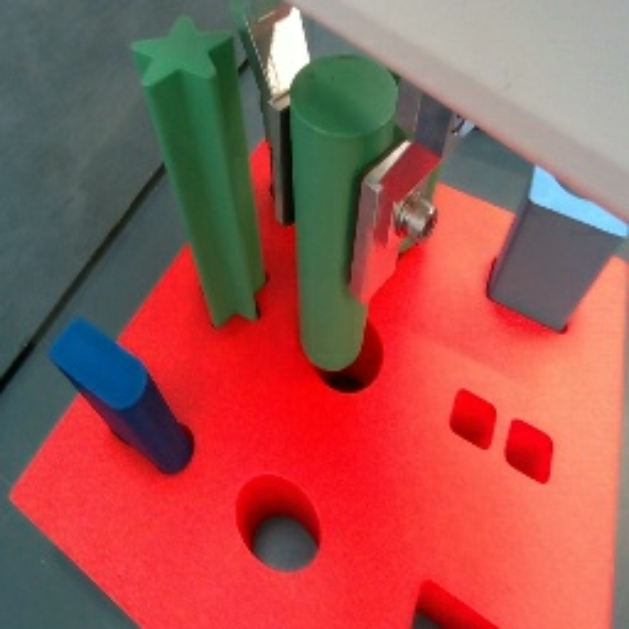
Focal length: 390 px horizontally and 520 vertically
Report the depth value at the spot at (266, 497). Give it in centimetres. 18.6 cm
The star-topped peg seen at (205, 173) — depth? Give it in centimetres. 15.0 cm
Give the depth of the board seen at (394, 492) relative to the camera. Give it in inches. 6.4 in
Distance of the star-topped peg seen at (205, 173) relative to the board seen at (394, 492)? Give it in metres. 0.125 m
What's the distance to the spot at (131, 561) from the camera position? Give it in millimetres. 153 mm
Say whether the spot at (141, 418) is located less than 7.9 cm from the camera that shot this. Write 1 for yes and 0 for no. 0
